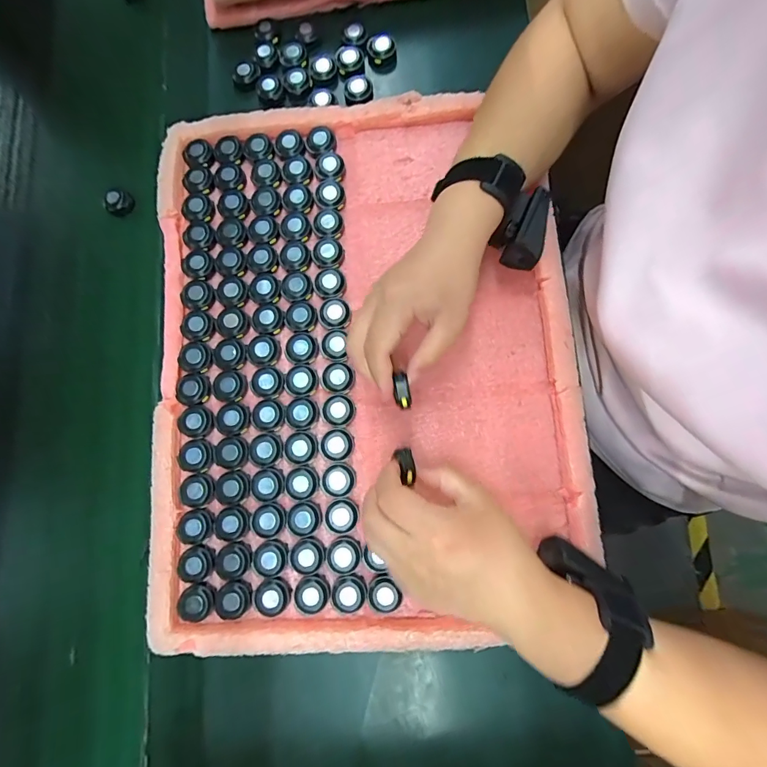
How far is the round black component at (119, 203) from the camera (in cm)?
44.0
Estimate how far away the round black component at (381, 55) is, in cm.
43.7
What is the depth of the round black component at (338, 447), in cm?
35.8
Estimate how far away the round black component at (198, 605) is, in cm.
33.7
